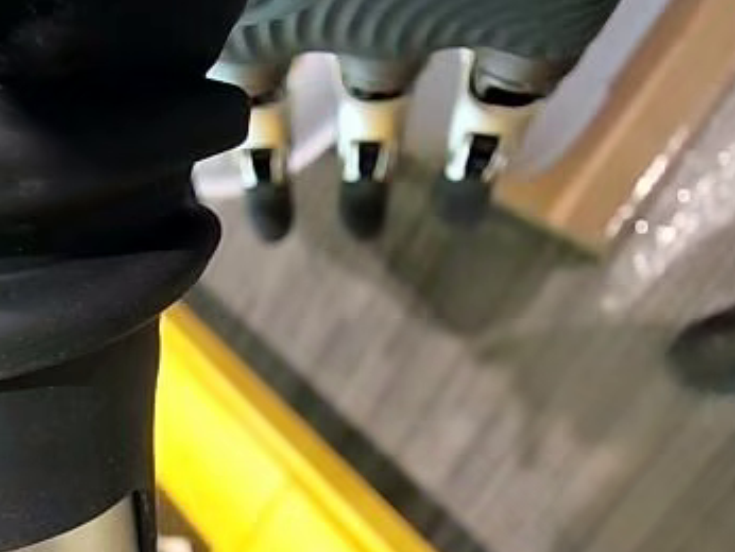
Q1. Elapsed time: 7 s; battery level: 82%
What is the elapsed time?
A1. 7 s

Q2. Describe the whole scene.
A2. A ribbed black part fills the left side, and robot fingers with pale joints and dark tips hang down from a grey ridged palm at the top. Below them is a blurry grey floor, with a bright yellow object at the bottom. On the right are a brown, cardboard-like edge and some shiny, clear-looking material.

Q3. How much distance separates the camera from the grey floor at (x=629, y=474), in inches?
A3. About 23.4 inches.

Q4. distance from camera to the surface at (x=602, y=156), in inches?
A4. Somewhere near 23.0 inches.

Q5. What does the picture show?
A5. A close view of a robot hand's fingers and a ribbed black part above a blurry grey floor, with a bright yellow object below and a brown edge beside shiny material to the right.

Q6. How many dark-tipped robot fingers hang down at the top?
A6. Three fingers

